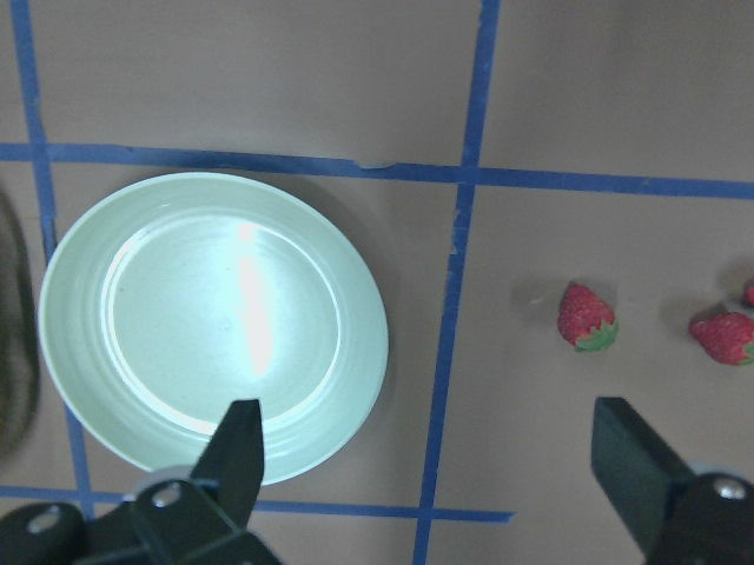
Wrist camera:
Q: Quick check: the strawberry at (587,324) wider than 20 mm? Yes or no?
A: Yes.
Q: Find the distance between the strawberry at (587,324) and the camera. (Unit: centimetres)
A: Approximately 30.7 cm.
